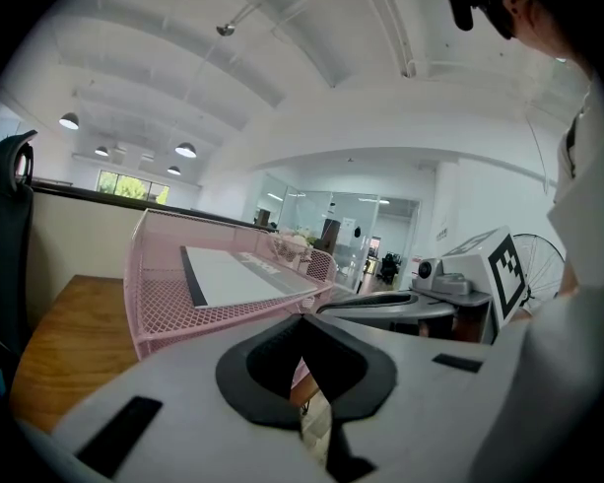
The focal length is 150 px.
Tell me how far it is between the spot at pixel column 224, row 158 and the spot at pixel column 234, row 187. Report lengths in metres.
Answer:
The distance is about 1.14 metres.
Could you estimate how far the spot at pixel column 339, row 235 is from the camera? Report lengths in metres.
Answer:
3.71 metres, roughly.
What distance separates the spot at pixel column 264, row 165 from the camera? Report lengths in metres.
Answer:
2.62 metres from the camera.
